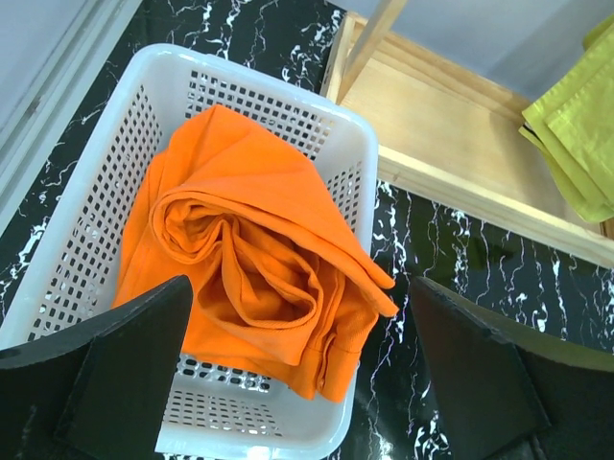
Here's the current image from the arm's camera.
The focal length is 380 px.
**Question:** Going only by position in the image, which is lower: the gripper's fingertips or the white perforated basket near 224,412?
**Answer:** The white perforated basket near 224,412 is lower in the image.

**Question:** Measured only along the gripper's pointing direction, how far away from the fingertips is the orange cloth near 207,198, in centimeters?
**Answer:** Approx. 12.3 centimeters.

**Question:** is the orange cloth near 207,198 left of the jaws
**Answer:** yes

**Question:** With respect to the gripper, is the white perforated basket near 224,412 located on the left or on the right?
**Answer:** The answer is left.

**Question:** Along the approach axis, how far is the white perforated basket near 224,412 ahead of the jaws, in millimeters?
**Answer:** Something like 8 millimeters.

